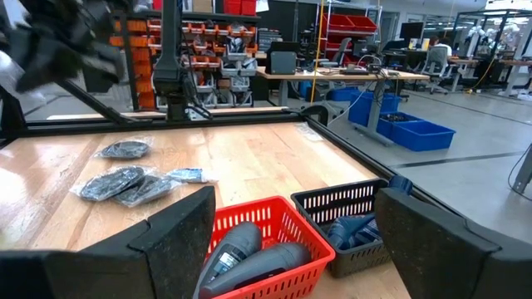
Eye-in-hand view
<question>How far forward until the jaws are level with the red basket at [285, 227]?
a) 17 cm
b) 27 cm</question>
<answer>a) 17 cm</answer>
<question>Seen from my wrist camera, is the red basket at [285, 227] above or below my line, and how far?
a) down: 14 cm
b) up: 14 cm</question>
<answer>a) down: 14 cm</answer>
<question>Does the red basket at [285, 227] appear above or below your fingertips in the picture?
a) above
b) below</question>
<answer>b) below</answer>
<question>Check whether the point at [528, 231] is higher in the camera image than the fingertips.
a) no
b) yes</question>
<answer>a) no</answer>
